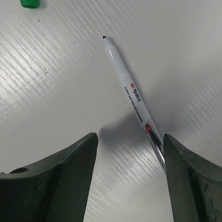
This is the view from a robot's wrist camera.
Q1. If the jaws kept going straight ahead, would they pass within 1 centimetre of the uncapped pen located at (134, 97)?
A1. No.

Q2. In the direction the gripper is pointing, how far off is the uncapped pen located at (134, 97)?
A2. Around 2.0 centimetres forward.

